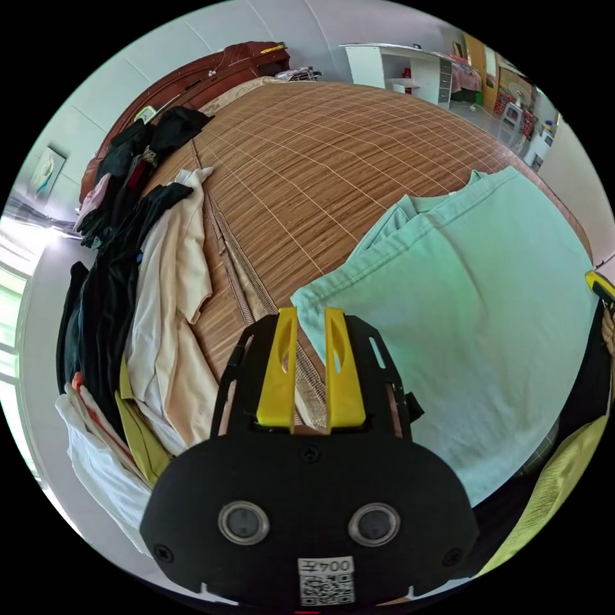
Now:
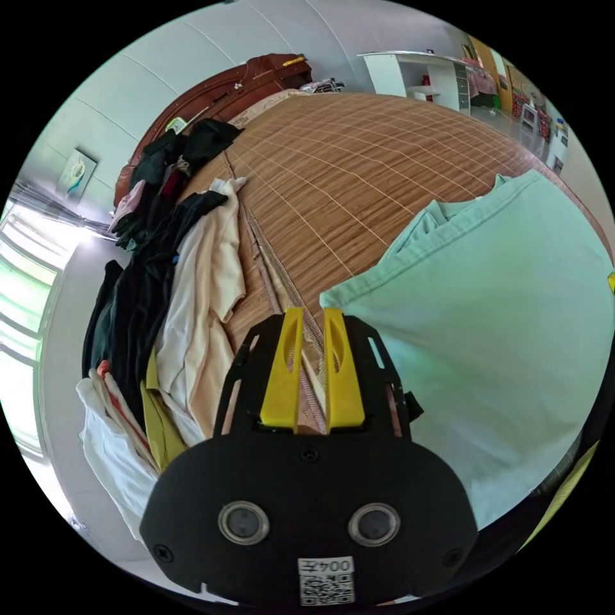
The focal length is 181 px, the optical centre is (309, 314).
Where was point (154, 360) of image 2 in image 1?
[125, 368]
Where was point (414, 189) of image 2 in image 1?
[386, 183]
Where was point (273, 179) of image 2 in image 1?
[240, 169]
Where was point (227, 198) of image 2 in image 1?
[192, 190]
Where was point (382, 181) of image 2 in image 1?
[353, 173]
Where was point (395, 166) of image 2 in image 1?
[368, 158]
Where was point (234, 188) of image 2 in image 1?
[199, 179]
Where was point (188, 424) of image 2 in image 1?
[167, 431]
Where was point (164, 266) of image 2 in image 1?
[128, 266]
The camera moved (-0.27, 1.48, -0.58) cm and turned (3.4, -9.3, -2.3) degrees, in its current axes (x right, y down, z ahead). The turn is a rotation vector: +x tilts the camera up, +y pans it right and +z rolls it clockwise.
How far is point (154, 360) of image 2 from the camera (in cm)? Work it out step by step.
In image 1: (125, 368)
Lens distortion: too large to triangulate
Depth ~ 34.0 cm
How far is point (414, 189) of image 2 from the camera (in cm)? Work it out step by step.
In image 1: (386, 183)
Lens distortion: too large to triangulate
Depth ~ 29.5 cm
